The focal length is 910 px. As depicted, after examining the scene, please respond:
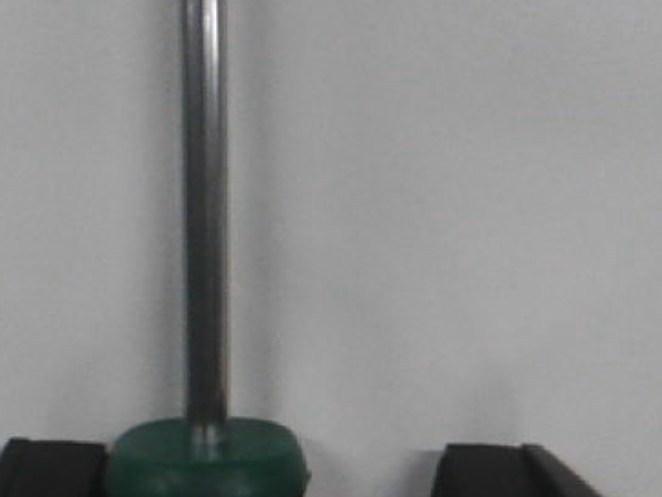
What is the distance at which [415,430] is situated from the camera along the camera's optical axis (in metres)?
0.12

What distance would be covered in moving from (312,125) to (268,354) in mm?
31

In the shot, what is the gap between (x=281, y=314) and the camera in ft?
0.40

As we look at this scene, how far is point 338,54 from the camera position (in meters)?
0.12

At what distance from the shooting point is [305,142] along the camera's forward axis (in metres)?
0.12

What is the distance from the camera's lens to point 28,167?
0.12 metres

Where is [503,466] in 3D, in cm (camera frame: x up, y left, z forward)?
(-2.6, -2.1, 11.1)

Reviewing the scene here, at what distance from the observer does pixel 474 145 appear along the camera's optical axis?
0.396 ft

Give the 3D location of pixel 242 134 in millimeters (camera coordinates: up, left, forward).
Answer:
(15, 12, 119)

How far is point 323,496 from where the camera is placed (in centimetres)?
12.4

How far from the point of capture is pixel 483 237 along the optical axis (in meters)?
0.12

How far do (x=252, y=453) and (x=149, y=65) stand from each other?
51 millimetres

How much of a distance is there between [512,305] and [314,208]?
0.097 ft

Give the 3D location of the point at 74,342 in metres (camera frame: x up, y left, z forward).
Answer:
(-0.013, 0.034, 0.121)

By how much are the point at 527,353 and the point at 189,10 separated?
62mm

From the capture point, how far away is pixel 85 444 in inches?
4.44

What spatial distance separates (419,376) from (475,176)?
28 millimetres

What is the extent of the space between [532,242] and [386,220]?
2.0 cm
